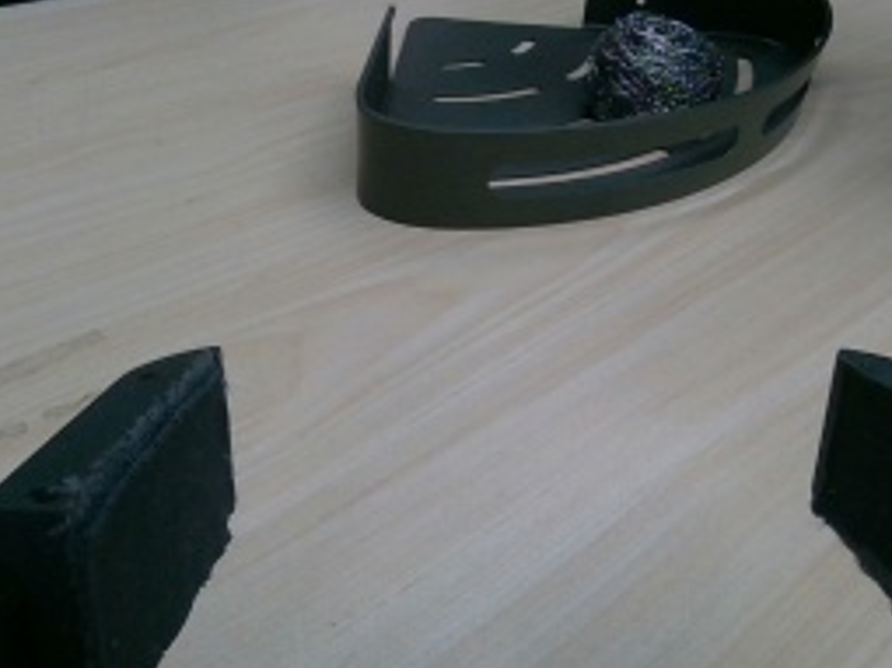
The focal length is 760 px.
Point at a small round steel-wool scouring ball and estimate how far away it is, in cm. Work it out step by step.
Position in the image: (655, 64)
Edges: (592, 64), (722, 64)
Span in the image = 722 - 592 = 130 px
True span ~ 5.8 cm
Depth = focal length * true span / span in the image = 760 * 5.8 / 130 = 33.9 cm
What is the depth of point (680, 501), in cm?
20.2
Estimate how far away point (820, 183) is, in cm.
33.0
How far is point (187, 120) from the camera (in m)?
0.344
